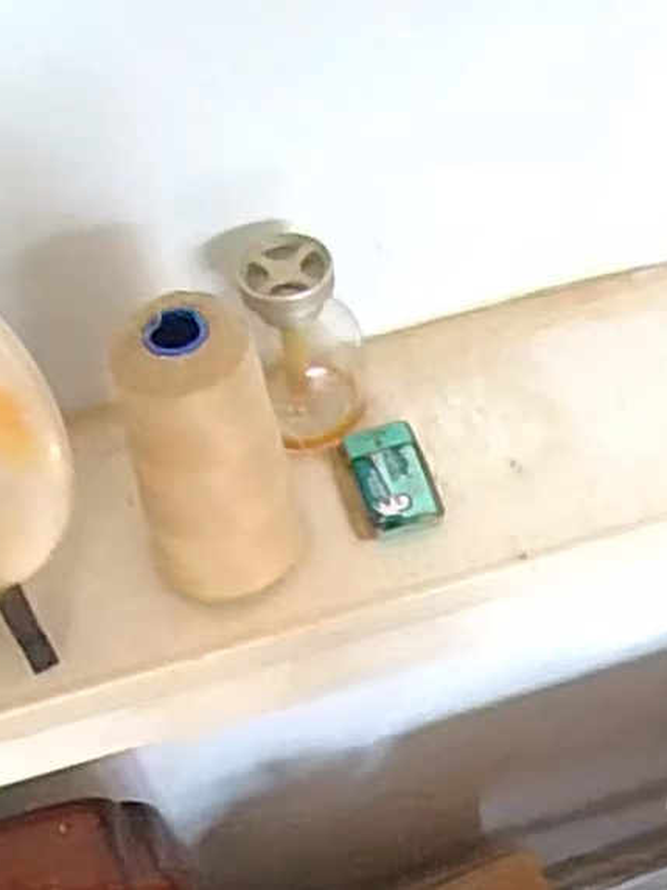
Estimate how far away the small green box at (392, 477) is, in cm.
43.0
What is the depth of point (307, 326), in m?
0.41
